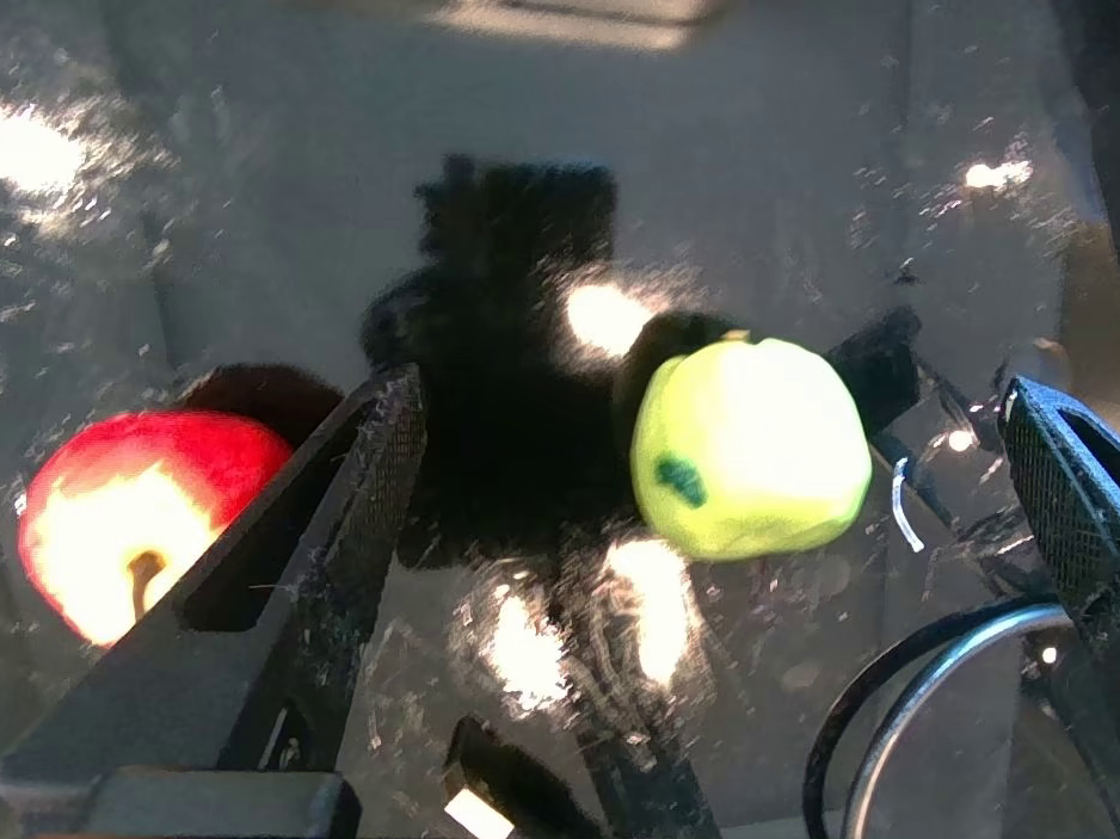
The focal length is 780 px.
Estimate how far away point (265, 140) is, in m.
0.11
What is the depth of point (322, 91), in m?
0.11
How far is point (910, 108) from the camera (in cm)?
12.8
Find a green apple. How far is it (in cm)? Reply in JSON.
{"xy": [750, 445], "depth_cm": 10.1}
